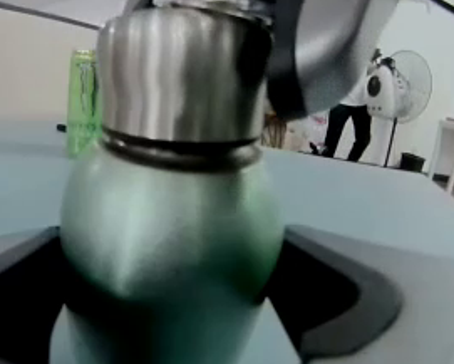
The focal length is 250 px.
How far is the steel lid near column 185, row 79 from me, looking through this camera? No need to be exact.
It's 67 mm away.
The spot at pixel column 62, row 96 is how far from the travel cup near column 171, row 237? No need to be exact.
About 653 mm, straight-line.
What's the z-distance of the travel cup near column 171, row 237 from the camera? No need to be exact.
Roughly 79 mm.
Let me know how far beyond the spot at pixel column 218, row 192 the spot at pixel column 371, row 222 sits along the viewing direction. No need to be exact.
Around 176 mm, I think.
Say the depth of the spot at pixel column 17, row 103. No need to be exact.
I'd say 416 mm.
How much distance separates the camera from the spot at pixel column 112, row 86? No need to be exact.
Depth: 71 mm.
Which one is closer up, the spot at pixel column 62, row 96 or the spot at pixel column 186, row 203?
That would be the spot at pixel column 186, row 203.
